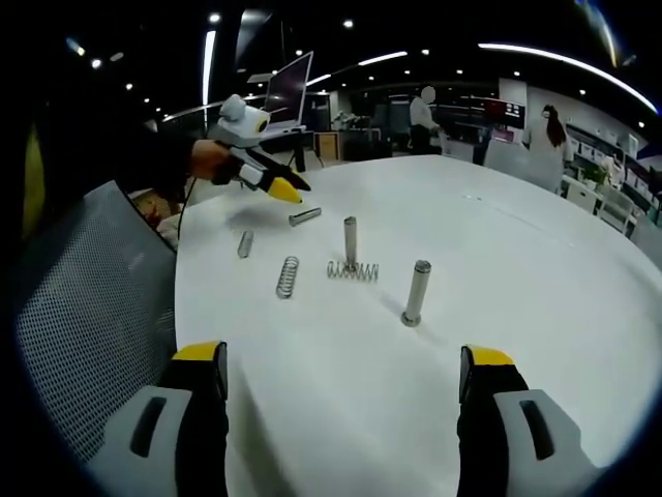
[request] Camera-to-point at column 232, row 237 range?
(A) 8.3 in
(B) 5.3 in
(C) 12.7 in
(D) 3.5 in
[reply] (C)
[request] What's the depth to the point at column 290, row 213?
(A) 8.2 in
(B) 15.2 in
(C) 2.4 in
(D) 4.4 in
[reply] (B)
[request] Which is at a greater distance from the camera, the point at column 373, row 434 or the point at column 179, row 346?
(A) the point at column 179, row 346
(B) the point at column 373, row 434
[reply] (A)
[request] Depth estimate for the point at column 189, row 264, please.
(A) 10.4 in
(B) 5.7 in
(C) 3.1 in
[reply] (A)
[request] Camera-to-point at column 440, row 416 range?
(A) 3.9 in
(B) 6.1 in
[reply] (A)
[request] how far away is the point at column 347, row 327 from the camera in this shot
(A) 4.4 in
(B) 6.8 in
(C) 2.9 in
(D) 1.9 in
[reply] (B)
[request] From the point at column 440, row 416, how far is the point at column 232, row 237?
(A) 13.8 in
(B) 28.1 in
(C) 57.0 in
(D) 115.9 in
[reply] (A)
